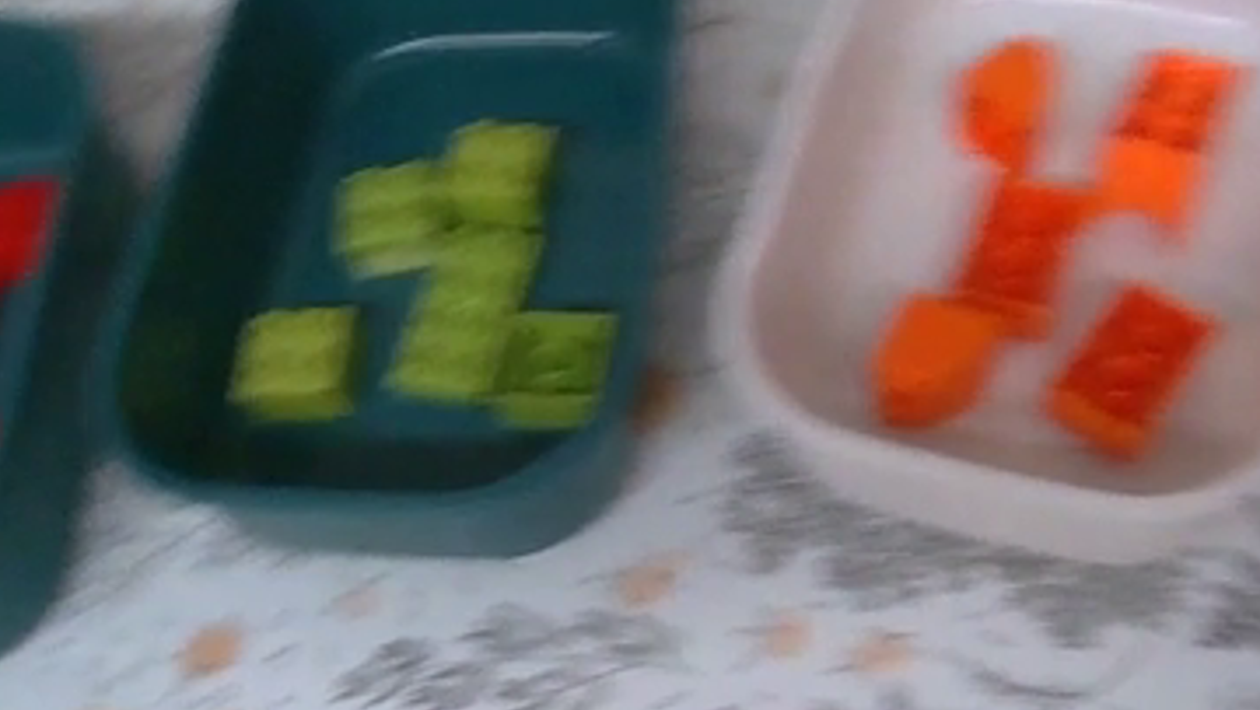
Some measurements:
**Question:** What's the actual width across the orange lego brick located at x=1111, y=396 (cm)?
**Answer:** 3.1 cm

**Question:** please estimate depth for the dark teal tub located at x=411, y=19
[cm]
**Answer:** 52.6 cm

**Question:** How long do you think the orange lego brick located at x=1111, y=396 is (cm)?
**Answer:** 5.2 cm

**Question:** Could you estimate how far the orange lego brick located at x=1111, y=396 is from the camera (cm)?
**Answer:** 40.2 cm

